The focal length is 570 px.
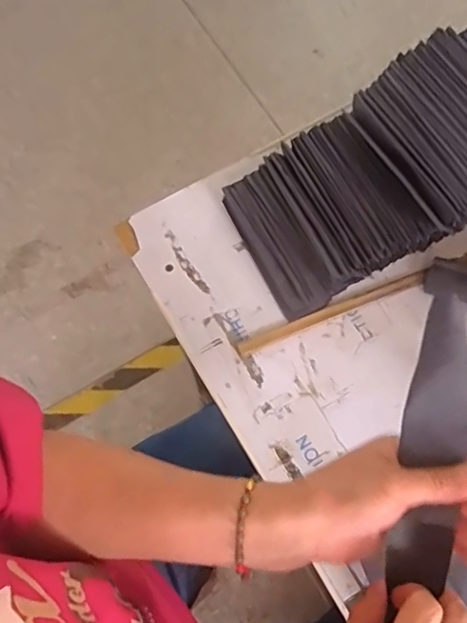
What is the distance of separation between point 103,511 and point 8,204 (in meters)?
1.35

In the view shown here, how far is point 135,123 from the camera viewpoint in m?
1.76

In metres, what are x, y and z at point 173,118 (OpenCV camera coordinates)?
(-0.174, -0.563, 1.746)

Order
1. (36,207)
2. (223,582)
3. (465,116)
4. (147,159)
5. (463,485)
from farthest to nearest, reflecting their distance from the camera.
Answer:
1. (147,159)
2. (36,207)
3. (223,582)
4. (465,116)
5. (463,485)

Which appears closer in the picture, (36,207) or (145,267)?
(145,267)

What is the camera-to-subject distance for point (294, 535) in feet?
1.16

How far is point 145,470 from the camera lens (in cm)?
39.8

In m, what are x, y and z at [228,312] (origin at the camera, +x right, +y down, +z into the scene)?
(-0.004, 0.002, 0.572)

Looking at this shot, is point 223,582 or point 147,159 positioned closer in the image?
point 223,582

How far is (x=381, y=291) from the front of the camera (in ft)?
1.88

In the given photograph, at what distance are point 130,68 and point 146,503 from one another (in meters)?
1.65

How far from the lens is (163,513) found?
373 millimetres

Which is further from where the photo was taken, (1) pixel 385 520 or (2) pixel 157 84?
(2) pixel 157 84

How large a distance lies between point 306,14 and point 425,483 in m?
1.57

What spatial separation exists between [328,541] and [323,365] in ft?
0.71

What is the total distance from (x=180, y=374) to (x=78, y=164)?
762 millimetres

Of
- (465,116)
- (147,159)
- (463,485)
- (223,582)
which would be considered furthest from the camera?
(147,159)

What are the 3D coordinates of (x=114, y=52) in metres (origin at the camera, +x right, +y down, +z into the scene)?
(-0.349, -0.760, 1.780)

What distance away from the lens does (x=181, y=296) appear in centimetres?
57.8

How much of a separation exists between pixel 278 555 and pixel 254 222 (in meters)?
0.34

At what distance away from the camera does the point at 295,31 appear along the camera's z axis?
1.64m

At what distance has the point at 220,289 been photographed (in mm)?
583

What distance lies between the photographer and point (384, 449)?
0.37 m
